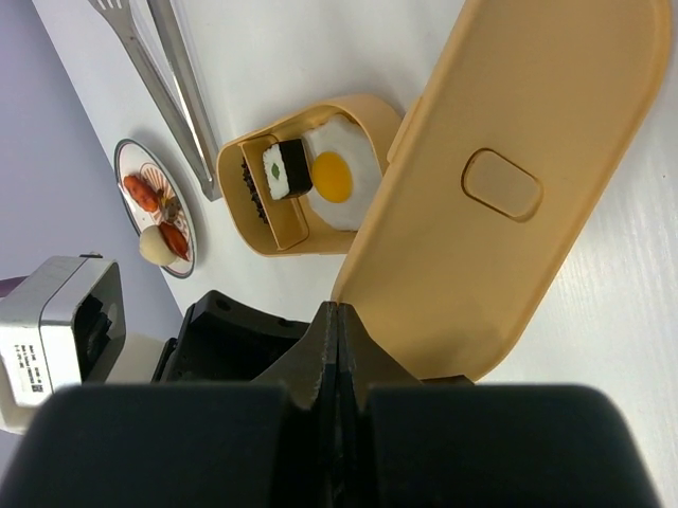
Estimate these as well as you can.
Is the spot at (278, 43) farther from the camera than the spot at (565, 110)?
Yes
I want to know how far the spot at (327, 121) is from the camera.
0.301m
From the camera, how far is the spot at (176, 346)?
0.183m
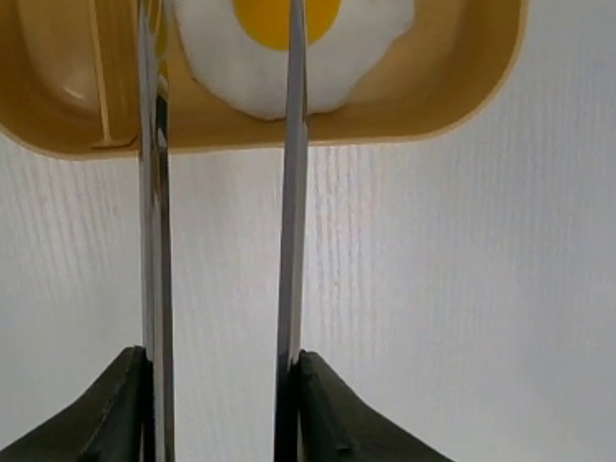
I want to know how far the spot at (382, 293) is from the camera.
0.294m
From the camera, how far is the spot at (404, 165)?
0.280m
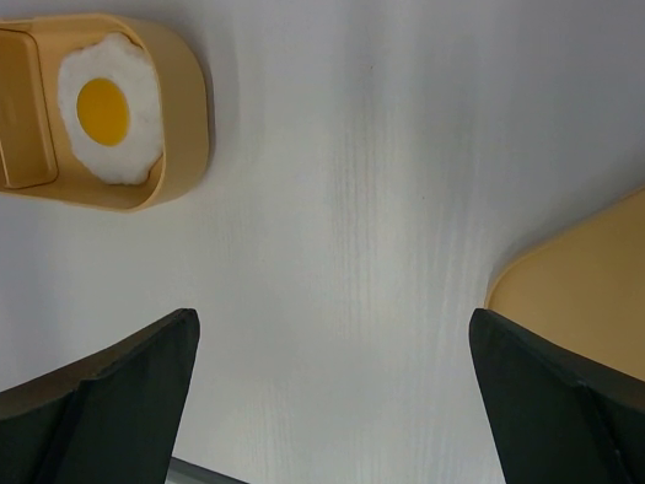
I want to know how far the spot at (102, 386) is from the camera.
0.090m
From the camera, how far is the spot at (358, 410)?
0.292m
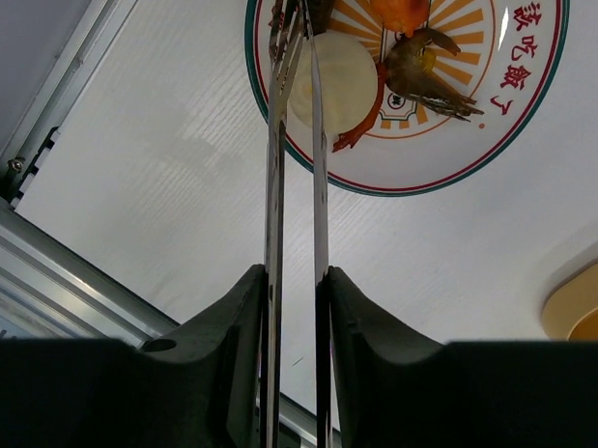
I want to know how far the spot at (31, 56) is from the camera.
0.293m
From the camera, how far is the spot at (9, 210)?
0.328m
